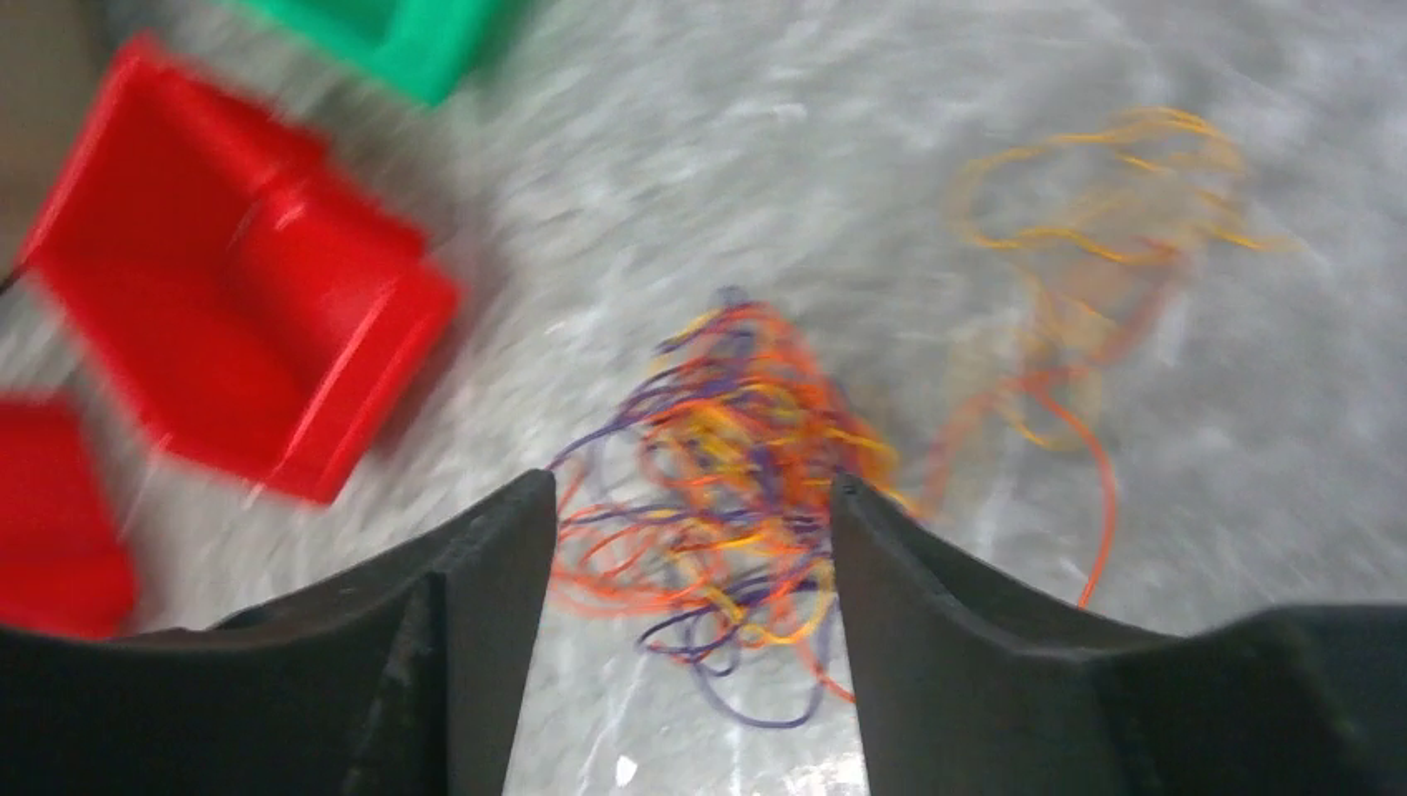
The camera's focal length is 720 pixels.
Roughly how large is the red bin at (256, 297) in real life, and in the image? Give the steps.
Actual size ≈ 15.7 cm
Edge pixels: (144, 429), (314, 134)
Apparent size = sqrt((314 - 144)^2 + (429 - 134)^2) = 340 px
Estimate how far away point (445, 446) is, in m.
0.326
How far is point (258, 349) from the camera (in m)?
0.362
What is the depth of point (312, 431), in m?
0.300
